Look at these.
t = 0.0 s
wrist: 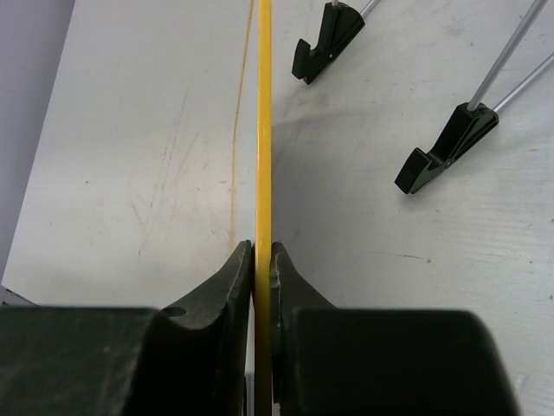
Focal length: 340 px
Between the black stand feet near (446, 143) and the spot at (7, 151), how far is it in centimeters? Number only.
82.1
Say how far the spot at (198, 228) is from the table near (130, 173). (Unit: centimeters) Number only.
17.1
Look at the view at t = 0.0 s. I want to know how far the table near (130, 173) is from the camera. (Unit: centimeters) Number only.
46.6
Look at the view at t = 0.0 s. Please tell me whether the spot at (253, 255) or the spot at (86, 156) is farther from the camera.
spot at (86, 156)
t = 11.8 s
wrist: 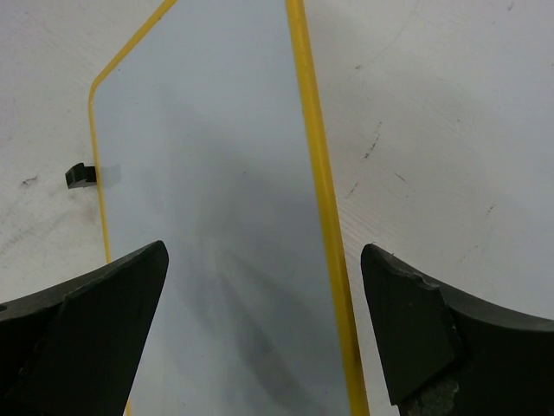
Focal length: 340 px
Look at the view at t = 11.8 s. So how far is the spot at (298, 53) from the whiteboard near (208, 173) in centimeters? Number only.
7.4
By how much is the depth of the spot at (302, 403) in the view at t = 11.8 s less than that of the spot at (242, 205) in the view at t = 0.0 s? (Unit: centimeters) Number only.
19.3
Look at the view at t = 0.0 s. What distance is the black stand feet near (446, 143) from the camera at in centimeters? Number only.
21.4
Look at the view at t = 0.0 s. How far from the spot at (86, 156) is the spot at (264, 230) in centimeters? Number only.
54.0
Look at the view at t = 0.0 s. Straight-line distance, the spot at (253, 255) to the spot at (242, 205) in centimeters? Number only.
20.1
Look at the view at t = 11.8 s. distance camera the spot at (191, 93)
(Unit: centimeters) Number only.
17.6
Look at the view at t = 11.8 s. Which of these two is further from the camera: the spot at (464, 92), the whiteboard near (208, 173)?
spot at (464, 92)
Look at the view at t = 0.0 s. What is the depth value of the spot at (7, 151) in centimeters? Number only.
69.0
